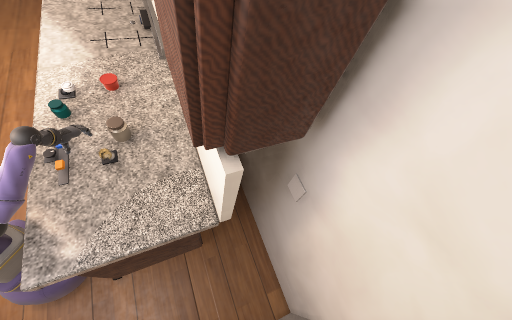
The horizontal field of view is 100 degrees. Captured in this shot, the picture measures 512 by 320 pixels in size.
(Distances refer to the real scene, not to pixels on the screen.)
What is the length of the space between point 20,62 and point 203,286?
3393mm

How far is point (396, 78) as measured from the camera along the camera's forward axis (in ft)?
1.745

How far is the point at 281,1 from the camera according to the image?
1.070 feet

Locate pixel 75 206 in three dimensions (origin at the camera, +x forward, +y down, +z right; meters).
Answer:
(1.084, 0.234, -0.908)

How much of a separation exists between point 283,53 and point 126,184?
1134mm

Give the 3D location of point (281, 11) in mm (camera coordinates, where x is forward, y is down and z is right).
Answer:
(339, -234, 40)

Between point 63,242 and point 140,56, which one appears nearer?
point 63,242

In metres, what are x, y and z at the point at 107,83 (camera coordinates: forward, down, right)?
(1.416, -0.503, -0.976)

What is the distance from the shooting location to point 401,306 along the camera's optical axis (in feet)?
2.280

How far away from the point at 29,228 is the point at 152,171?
0.576 metres

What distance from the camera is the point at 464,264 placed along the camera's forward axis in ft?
1.621

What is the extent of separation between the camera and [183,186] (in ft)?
4.036

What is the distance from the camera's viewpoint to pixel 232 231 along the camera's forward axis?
2052 millimetres

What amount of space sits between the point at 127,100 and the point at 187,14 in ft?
4.493

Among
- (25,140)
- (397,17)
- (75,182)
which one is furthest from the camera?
(75,182)

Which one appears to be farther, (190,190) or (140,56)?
(140,56)

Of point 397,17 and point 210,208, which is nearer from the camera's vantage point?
point 397,17

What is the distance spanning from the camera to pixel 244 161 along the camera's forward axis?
6.461 feet

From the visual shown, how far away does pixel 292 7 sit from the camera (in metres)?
0.341

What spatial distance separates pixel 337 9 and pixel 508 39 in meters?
0.279

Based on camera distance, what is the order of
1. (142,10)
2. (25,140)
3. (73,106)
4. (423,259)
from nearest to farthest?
(423,259) → (25,140) → (73,106) → (142,10)

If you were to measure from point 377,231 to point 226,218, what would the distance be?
0.709 meters

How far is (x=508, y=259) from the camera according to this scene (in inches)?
16.54
